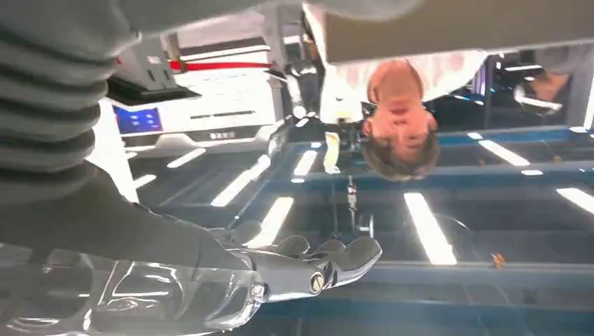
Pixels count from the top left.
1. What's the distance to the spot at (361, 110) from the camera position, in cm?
216.4 centimeters from the camera.
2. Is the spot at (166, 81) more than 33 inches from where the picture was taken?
Yes
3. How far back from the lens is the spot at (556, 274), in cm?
Looks like 244.4 centimeters.
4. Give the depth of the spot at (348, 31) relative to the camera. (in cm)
Approximately 27.7 centimeters.
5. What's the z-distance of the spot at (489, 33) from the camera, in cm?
Estimated at 25.2 centimeters.
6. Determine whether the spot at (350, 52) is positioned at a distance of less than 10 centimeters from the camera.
No
